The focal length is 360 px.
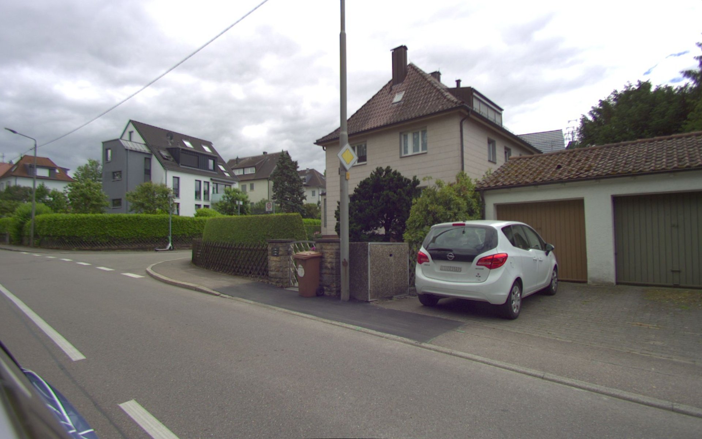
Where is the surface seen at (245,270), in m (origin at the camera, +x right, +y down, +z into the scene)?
(-2.96, 1.50, 10.82)

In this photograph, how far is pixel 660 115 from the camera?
1548 cm

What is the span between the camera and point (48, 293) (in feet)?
27.2

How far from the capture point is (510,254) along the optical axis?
5708mm

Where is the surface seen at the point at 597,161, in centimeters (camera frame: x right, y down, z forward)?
(679, -148, 983)

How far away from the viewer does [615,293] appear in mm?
7680

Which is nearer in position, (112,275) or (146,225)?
(112,275)

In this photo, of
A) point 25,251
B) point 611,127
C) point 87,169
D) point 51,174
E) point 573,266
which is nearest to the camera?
point 573,266

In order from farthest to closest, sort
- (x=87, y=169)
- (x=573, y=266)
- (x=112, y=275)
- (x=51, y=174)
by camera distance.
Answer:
1. (x=51, y=174)
2. (x=87, y=169)
3. (x=112, y=275)
4. (x=573, y=266)

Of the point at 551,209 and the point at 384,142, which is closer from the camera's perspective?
the point at 551,209

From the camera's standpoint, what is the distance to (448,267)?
20.5 ft

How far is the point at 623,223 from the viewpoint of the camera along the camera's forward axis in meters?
8.80

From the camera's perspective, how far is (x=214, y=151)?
2046 inches

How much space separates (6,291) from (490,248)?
10666mm

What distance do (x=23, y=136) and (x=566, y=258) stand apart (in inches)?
1349

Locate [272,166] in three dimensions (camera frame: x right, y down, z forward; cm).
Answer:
(-1139, -785, 5673)

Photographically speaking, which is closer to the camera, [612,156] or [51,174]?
[612,156]

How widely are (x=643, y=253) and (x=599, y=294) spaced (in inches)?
80.0

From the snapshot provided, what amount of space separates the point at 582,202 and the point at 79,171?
4708 cm

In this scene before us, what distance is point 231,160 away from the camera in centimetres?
6393

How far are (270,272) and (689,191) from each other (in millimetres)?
9667

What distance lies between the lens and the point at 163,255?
21169 mm

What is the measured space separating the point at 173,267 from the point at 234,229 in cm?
293
